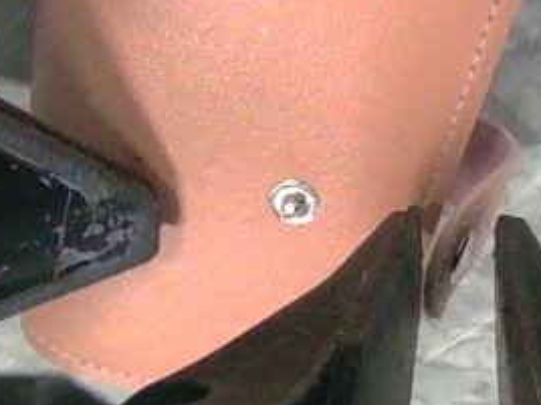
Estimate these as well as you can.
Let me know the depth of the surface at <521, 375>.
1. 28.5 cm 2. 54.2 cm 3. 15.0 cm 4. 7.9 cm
4. 7.9 cm
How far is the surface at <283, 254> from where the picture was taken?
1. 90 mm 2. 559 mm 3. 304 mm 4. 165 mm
4. 165 mm
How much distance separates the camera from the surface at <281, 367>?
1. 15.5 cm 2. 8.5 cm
2. 8.5 cm
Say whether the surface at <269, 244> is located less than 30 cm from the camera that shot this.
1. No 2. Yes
2. Yes
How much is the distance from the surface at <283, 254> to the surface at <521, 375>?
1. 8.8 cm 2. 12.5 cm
1. 8.8 cm
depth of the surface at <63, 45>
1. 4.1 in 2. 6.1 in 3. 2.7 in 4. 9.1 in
2. 6.1 in
